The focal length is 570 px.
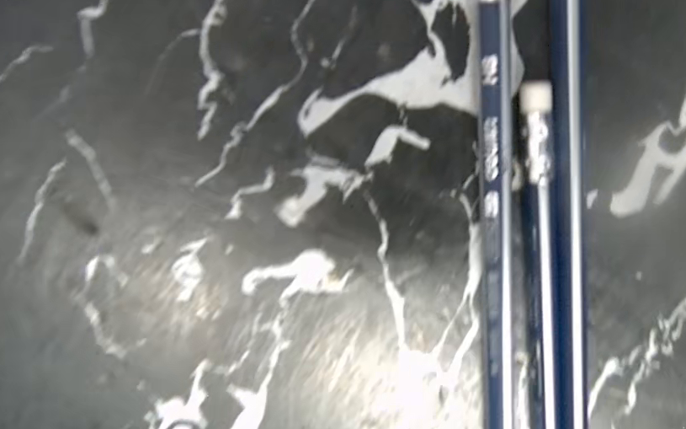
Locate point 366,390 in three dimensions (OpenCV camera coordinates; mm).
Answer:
(7, 40, 141)

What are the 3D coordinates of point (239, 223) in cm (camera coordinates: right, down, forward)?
(-2.1, 0.2, 13.2)

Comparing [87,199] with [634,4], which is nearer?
[634,4]

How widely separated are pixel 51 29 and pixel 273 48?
1.61 inches

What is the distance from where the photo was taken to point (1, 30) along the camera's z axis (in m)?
0.126

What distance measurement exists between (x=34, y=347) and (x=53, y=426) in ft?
0.062

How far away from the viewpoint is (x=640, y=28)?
0.367 feet

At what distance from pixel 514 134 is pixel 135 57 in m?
0.079

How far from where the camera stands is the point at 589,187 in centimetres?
12.3

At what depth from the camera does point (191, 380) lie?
0.144 metres

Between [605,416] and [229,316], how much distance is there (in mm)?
98

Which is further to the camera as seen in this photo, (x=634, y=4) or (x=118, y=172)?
(x=118, y=172)

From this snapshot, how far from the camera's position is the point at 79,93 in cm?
12.8

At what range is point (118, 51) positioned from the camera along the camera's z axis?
0.125 meters

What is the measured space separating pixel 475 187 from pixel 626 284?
45 millimetres

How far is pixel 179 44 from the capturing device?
12.3 cm

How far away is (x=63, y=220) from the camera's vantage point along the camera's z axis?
0.135 meters

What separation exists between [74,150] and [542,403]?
11.8 centimetres

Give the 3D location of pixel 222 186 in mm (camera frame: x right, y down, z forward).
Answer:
(-24, -6, 130)

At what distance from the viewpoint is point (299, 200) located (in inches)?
5.10
